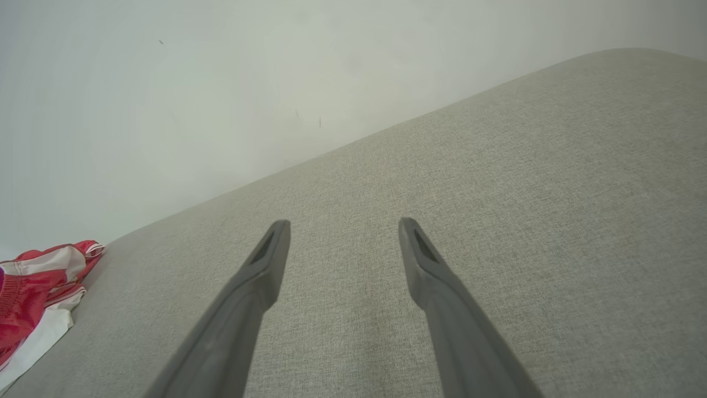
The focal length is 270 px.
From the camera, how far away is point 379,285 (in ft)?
0.64

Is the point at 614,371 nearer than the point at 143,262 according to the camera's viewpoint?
Yes

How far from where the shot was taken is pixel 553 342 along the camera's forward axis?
13.5 centimetres

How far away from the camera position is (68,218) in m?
0.71

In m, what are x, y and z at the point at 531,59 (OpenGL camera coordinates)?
(0.309, 0.280, -0.459)

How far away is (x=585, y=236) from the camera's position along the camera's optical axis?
16.3 centimetres

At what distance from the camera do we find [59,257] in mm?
374

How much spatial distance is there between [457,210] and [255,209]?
0.824 ft

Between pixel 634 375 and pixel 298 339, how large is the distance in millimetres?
184

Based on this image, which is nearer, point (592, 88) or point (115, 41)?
point (592, 88)

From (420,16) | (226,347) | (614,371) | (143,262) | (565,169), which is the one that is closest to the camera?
(226,347)

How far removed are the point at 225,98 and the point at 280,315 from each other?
0.47 metres

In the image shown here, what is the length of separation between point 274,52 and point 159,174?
1.305 feet

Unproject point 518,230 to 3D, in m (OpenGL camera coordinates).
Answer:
(0.112, -0.007, -0.183)

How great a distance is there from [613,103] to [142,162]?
0.81 metres

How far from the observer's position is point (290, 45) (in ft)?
1.50

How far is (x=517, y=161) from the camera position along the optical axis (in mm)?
229

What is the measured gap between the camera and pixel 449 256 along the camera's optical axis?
189mm

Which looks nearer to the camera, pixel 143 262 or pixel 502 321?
pixel 502 321

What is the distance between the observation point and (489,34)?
0.44m

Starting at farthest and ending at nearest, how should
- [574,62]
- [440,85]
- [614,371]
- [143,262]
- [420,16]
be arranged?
[440,85], [420,16], [143,262], [574,62], [614,371]

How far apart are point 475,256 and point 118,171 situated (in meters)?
0.78

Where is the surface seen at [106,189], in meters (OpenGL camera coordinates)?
(-0.616, 0.075, -0.651)
